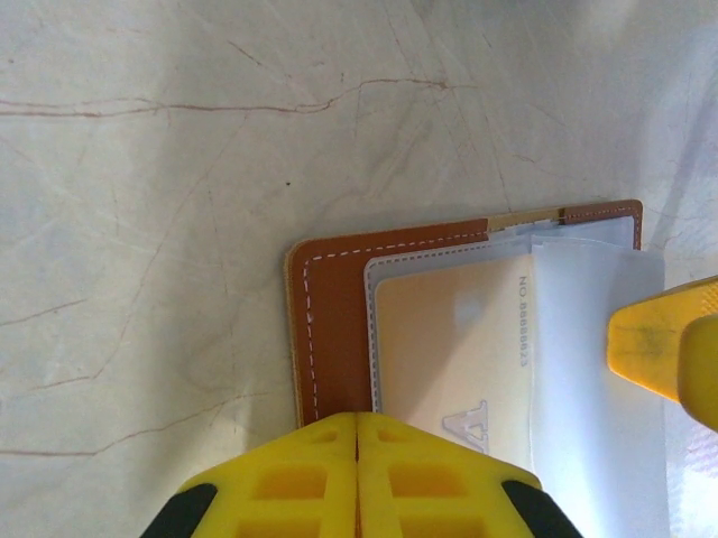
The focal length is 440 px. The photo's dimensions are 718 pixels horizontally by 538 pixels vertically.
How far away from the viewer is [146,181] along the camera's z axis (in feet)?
0.227

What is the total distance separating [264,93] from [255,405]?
58mm

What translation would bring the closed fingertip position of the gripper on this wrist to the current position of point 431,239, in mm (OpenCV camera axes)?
(18, -42, 10)

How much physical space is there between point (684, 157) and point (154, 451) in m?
0.269

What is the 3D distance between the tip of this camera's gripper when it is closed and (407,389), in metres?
0.016

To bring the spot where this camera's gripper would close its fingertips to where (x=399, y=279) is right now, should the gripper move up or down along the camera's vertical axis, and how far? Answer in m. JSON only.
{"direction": "up", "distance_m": 0.033}

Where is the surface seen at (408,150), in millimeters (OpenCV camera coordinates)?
(13, -28, 104)

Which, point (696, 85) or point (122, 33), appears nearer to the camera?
point (122, 33)

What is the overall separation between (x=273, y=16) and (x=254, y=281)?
4.9 cm

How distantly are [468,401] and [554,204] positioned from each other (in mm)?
76

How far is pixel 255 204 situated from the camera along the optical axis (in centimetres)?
8.1

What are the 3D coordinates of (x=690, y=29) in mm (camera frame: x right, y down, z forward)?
(166, -118, 215)

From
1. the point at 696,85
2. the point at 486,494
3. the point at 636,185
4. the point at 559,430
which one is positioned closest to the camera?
the point at 486,494

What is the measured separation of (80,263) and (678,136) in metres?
0.260

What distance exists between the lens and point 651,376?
0.349 ft

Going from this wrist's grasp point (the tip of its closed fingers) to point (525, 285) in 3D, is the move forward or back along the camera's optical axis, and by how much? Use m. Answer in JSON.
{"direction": "forward", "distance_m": 0.032}

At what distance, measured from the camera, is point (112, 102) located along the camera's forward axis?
6.5 centimetres

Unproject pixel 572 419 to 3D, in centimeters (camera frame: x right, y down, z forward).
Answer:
(7.0, 4.8, 14.0)

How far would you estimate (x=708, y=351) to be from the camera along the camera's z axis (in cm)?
6.3

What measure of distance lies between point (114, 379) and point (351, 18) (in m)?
0.082

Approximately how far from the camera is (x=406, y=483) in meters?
0.071

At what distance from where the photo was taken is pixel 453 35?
11.0 centimetres

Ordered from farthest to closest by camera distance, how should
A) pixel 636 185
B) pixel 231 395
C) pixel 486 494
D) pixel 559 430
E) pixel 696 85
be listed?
pixel 696 85, pixel 636 185, pixel 559 430, pixel 231 395, pixel 486 494

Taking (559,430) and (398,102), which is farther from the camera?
(559,430)

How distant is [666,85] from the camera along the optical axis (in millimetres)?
202

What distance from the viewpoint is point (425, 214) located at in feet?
0.357

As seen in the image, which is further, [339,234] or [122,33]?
[339,234]
